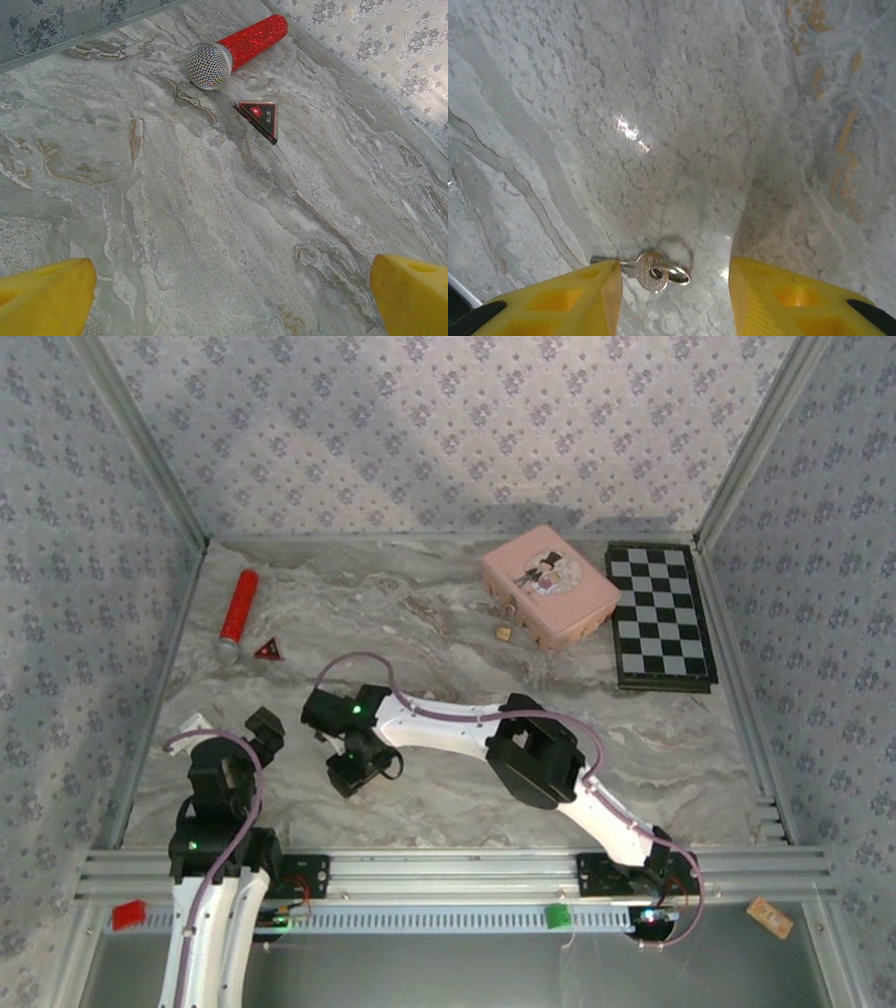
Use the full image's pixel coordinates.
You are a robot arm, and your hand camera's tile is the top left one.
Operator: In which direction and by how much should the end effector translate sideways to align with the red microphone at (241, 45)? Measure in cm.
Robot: 1.3 centimeters to the right
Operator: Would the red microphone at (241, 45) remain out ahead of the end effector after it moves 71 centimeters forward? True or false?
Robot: false
